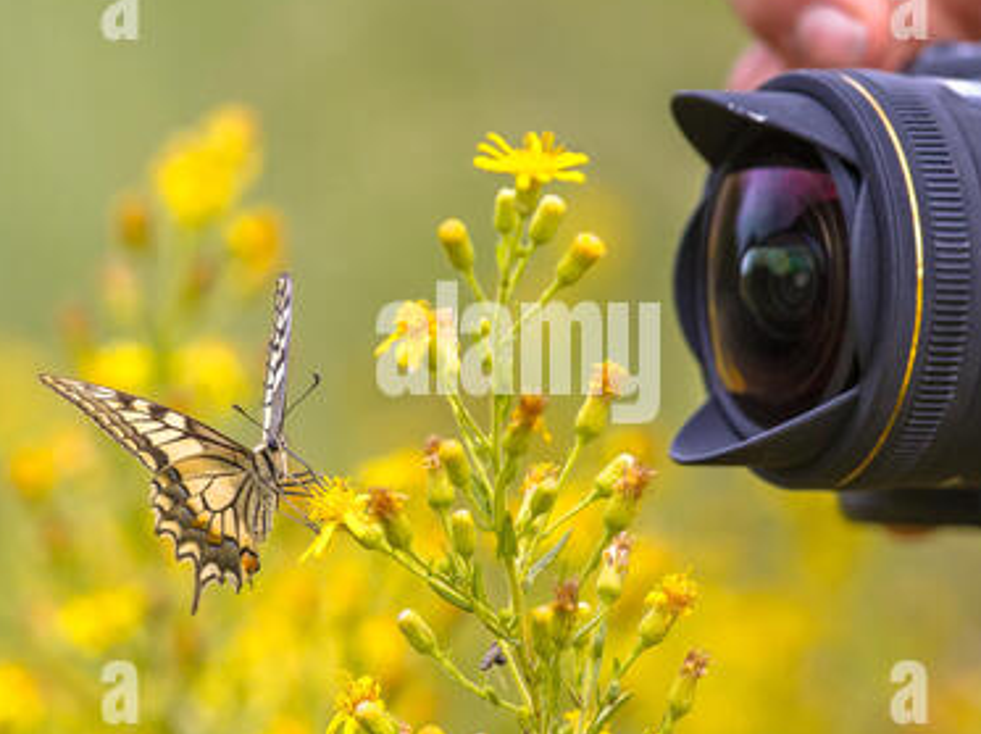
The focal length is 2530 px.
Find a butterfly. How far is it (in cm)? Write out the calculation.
Location: (209, 464)
Endpoints: (190, 416), (251, 577)
Apparent size = √((251 - 190)² + (577 - 416)²) = 172 px
Actual size ≈ 3.6 cm
Depth = focal length · actual size / apparent size = 2530 · 3.6 / 172 = 53.0 cm
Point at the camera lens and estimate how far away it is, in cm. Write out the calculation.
Location: (779, 285)
Endpoints: (777, 153), (779, 422)
Apparent size = √((779 - 777)² + (422 - 153)²) = 269 px
Actual size ≈ 5.2 cm
Depth = focal length · actual size / apparent size = 2530 · 5.2 / 269 = 48.9 cm
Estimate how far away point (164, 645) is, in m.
0.551
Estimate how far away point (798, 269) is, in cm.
48.4
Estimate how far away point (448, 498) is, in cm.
43.0
